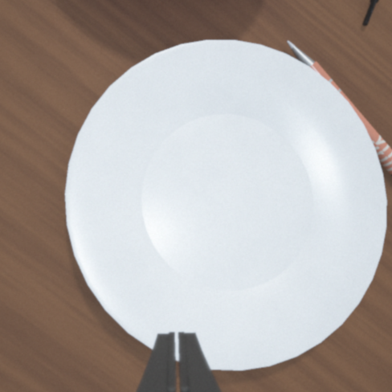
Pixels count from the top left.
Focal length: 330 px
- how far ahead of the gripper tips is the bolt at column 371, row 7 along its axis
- Around 6.2 in to go.
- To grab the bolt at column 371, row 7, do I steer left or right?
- Right, I think.
